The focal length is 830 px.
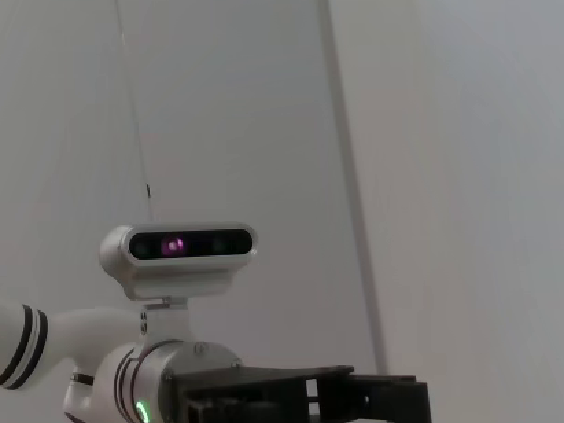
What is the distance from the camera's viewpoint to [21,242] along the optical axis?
140.6 cm

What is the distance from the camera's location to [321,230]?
1.429m

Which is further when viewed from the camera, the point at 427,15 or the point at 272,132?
the point at 272,132

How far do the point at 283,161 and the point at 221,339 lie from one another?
12.75 inches

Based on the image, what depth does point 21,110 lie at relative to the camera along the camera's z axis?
1.411 metres

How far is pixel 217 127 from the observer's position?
4.677 ft

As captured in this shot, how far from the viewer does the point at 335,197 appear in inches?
56.34

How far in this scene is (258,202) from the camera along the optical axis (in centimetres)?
142.5

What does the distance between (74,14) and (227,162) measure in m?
0.368

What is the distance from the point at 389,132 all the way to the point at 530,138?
0.376m

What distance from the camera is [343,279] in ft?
4.689

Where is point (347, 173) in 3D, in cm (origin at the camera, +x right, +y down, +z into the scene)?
(11.1, -6.4, 141.3)

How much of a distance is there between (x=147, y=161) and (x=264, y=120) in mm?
214

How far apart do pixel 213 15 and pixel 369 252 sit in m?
0.487

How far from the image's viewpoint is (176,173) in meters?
1.420

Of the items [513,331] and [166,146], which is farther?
[166,146]

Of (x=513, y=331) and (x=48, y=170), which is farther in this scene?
(x=48, y=170)

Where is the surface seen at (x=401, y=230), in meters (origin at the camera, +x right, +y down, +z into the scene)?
(0.174, 0.027, 1.228)

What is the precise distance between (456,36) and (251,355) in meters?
0.681

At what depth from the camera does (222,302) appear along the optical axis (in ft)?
4.655

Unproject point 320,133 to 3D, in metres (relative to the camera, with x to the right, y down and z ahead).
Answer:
(0.066, -0.134, 1.432)
